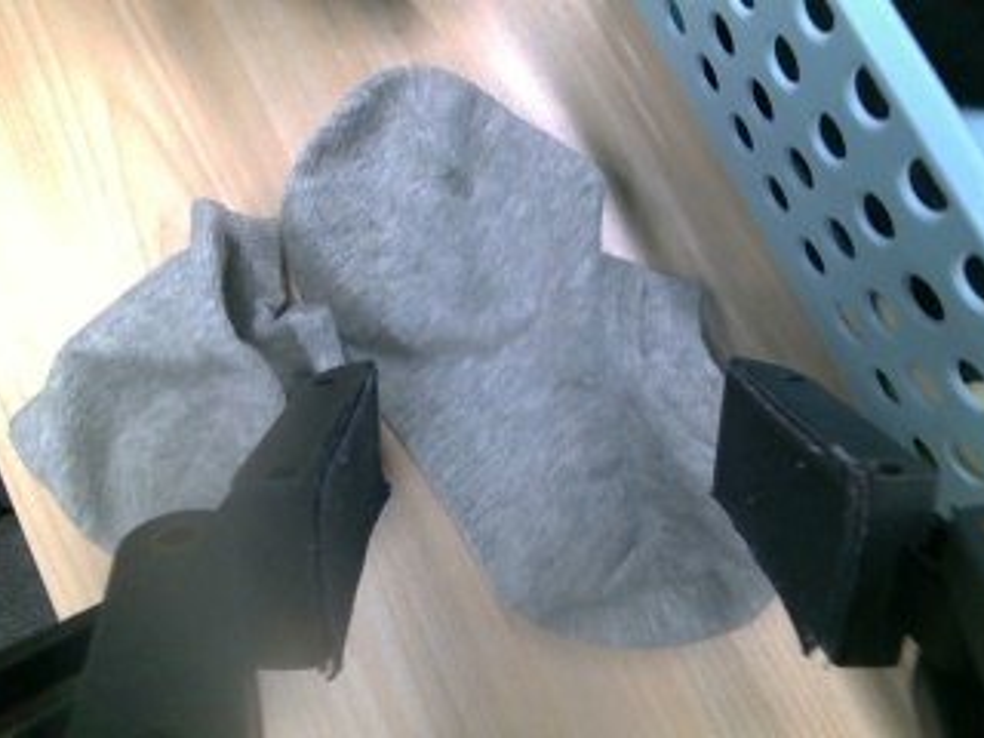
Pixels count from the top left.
The horizontal direction the pale blue perforated plastic basket @ (911, 253) must move in the image to reach the grey sock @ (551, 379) is left.
the on-screen vertical direction for getting the pale blue perforated plastic basket @ (911, 253) to the grey sock is down
the pale blue perforated plastic basket @ (911, 253) is the destination; in depth from the camera, the grey sock goes closer
